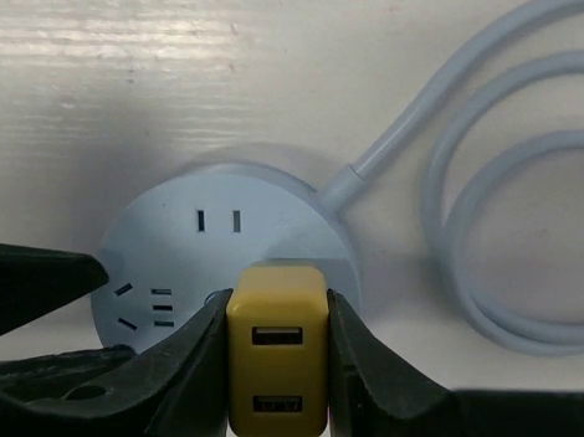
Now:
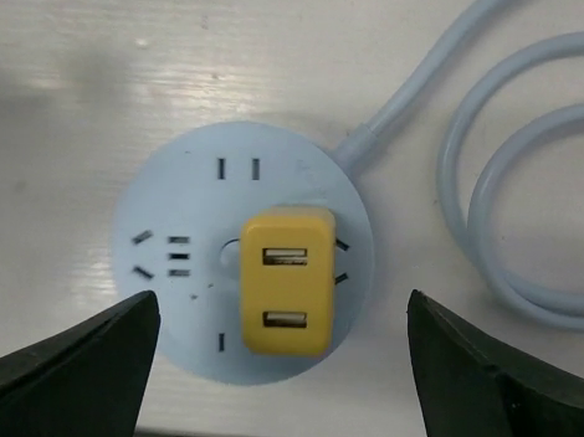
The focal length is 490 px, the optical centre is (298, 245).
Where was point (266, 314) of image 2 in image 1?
moved
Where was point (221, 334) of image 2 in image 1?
hidden
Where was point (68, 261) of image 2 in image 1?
hidden
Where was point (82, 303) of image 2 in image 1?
hidden
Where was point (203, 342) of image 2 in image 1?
hidden
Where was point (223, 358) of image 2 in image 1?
hidden
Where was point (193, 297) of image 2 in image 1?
hidden
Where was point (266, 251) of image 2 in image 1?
moved
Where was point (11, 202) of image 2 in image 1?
out of view
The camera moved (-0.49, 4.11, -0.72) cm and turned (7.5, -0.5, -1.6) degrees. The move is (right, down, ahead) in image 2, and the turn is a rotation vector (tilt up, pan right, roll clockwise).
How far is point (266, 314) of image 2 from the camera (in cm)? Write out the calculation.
Same point in image 1: it moved, so can't triangulate
Depth by eye ≈ 13.9 cm
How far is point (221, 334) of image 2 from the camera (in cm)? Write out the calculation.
Same point in image 1: hidden, so can't triangulate
Depth by eye ≈ 18.7 cm
